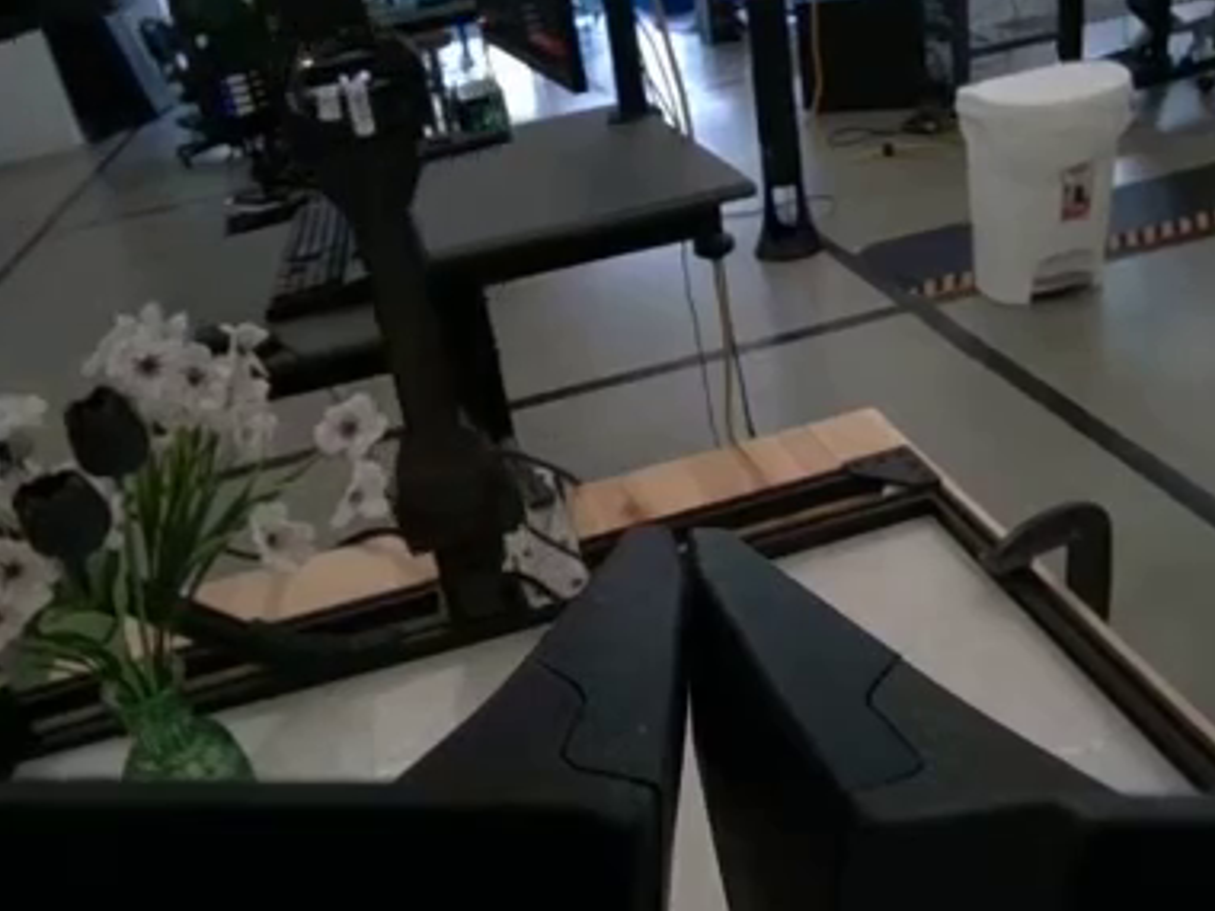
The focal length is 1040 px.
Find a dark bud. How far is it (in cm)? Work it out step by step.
Location: (107, 429)
Edge pixels: (81, 402), (132, 472)
Apparent size = √((132 − 81)² + (472 − 402)²) = 87 px
Physical size ≈ 4.0 cm
Distance = focal length × physical size ÷ apparent size = 1040 × 4.0 ÷ 87 = 47.8 cm
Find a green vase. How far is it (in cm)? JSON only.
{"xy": [183, 749], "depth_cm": 61.0}
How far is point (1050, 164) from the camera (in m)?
3.00
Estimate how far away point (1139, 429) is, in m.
2.43
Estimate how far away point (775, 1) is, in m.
3.64
